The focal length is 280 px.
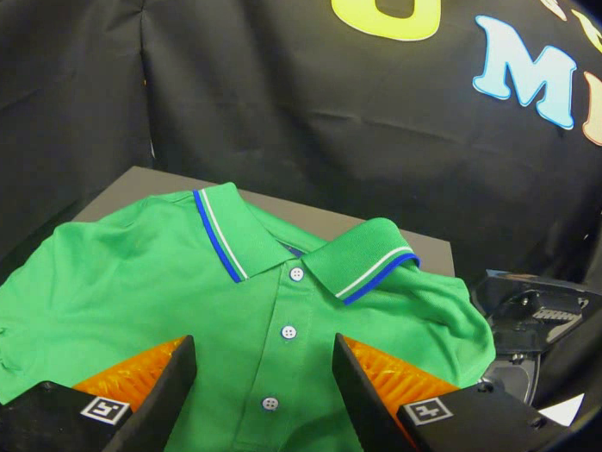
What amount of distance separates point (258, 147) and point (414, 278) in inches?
26.19

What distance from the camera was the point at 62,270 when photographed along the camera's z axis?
155mm

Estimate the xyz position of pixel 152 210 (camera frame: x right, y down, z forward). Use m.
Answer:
(-0.121, -0.016, 0.209)

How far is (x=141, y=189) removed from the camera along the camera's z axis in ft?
0.932

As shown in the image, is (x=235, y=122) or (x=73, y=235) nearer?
(x=73, y=235)

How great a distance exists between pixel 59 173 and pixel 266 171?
1.859 feet

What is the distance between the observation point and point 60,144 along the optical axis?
1.444 ft

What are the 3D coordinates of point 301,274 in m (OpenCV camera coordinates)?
(0.000, 0.039, 0.197)

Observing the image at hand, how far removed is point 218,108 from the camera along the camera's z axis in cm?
66.0

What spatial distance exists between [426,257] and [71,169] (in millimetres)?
729

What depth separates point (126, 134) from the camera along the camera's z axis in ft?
1.928

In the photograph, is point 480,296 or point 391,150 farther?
point 391,150

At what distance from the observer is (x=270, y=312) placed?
174 millimetres

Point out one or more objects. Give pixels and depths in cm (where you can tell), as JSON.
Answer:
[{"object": "green polo shirt", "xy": [195, 298], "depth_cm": 17.1}, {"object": "washing machine", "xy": [527, 315]}, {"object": "grey table", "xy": [144, 181], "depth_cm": 29.6}]

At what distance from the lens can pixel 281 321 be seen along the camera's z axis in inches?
6.63

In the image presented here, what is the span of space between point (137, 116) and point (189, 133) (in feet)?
0.524

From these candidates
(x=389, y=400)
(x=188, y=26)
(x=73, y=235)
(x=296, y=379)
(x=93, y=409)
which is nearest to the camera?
(x=93, y=409)

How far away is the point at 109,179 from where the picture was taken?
60.5cm
